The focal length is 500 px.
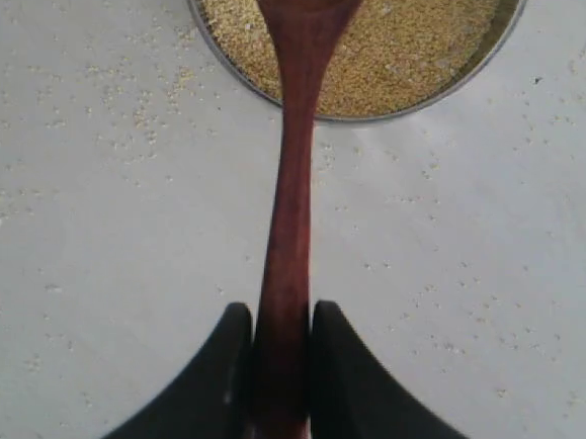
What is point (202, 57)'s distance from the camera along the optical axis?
0.848 feet

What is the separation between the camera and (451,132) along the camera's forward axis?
10.27 inches

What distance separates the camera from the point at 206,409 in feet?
0.24

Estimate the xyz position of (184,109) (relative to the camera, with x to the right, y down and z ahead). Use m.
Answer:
(-0.057, -0.058, 0.261)

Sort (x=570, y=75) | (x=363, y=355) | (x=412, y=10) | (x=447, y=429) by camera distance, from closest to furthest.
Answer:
(x=447, y=429) < (x=363, y=355) < (x=412, y=10) < (x=570, y=75)

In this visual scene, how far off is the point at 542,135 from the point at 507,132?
0.71 inches

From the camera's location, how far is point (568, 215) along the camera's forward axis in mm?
263

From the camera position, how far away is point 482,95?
0.851ft

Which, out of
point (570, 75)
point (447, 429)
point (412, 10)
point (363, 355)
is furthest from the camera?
point (570, 75)

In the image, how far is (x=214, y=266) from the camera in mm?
267

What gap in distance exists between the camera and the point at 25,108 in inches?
10.30

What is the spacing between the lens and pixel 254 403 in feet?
0.33

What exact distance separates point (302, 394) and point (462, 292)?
7.34 inches

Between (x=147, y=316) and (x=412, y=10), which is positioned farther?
(x=147, y=316)

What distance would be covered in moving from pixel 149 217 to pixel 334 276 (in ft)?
0.34

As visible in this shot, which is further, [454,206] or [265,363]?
[454,206]

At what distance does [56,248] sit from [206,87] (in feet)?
0.39

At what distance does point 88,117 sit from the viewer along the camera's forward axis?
0.26 metres

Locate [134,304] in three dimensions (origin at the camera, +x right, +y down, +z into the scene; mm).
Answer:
(-85, 46, 269)

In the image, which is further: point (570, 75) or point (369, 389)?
point (570, 75)

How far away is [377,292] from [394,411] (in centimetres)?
19.4

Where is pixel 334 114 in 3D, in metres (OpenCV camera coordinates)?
(0.017, -0.044, 0.210)

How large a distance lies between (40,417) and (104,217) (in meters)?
0.11
